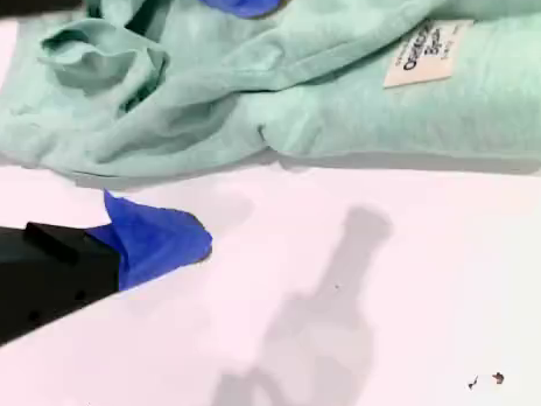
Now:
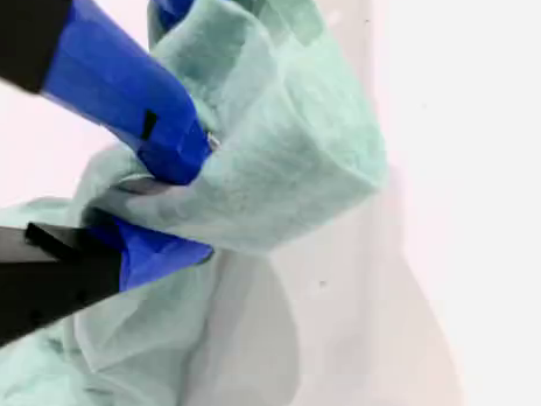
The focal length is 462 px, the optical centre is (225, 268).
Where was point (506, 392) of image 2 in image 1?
out of view
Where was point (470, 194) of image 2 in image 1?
out of view
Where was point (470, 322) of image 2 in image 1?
out of view
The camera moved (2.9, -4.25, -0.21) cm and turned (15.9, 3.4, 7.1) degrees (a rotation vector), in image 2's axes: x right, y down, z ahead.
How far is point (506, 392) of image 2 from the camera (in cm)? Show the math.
In image 1: out of view, so can't triangulate
Estimated depth ≈ 11.6 cm
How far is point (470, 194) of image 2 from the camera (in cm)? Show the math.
In image 1: out of view, so can't triangulate
Estimated depth ≈ 13.5 cm
